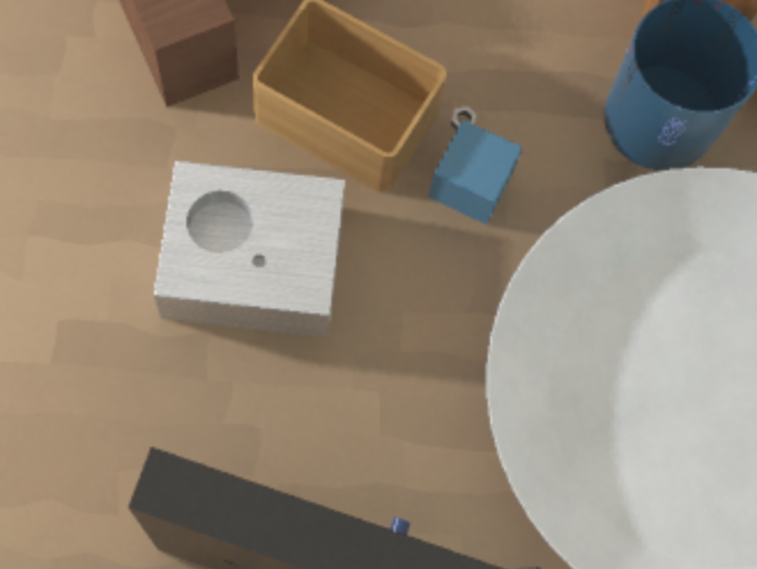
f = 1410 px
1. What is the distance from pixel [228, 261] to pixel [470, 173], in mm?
Approximately 142 millimeters
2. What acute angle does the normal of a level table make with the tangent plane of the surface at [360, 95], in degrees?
Approximately 90°
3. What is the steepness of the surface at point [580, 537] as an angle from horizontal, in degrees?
Approximately 37°
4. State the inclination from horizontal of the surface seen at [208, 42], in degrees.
Approximately 89°
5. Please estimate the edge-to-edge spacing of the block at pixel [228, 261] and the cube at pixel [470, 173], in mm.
Approximately 49 millimeters
